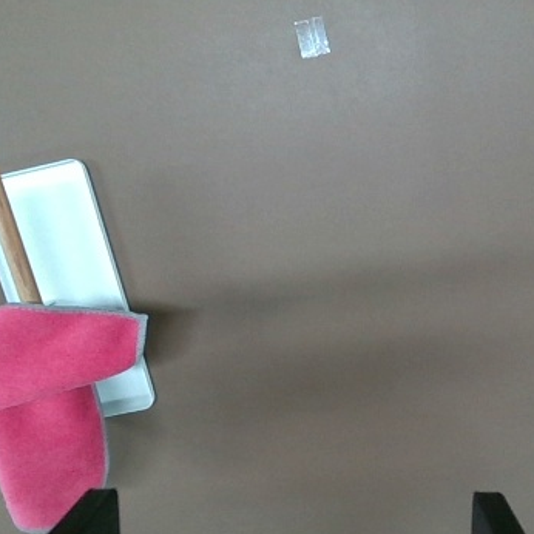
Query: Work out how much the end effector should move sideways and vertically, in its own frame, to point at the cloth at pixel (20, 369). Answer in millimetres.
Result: Shift 217 millimetres left and 27 millimetres down.
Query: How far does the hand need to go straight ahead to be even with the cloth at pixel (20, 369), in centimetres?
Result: 26.0 centimetres in the pointing direction.
